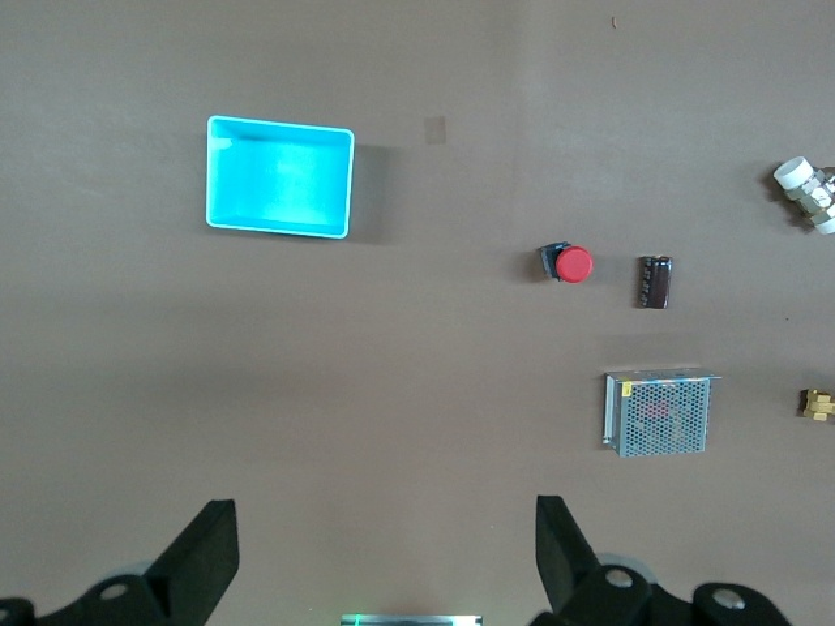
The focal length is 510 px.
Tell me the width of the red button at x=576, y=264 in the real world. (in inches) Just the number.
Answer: 1.5
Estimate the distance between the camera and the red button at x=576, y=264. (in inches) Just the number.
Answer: 20.8
